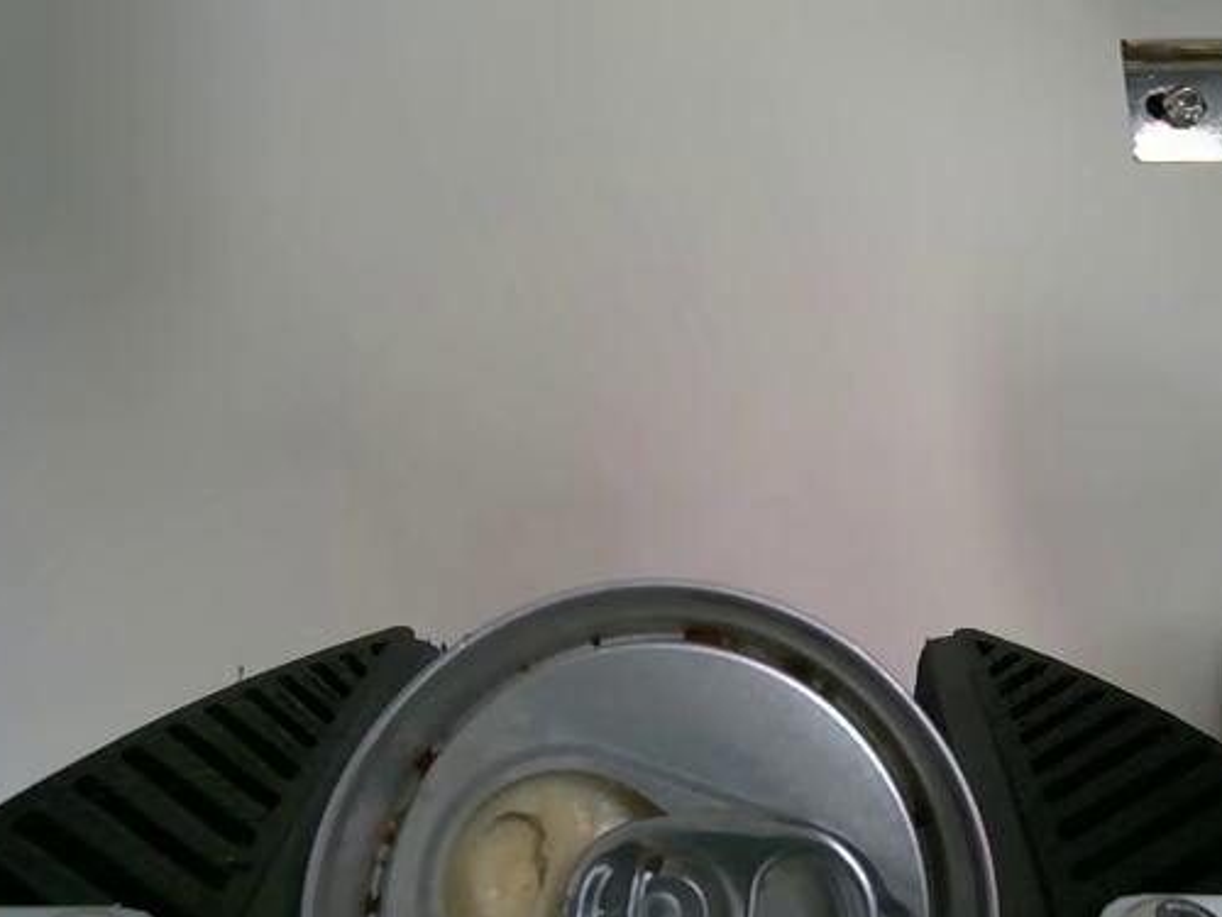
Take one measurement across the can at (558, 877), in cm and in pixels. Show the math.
Real span ≈ 5.9 cm
Opposite edges: (309, 877), (991, 877)
Apparent span = 991 - 309 = 682 px
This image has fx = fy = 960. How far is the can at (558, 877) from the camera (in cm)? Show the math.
Depth = focal length · real span / apparent span = 960 · 5.9 / 682 = 8.3 cm
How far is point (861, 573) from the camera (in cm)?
23.9
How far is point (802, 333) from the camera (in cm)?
25.0
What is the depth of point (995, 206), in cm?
25.9
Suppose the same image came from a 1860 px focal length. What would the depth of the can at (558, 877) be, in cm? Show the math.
Depth = focal length · real span / apparent span = 1860 · 5.9 / 682 = 16.1 cm
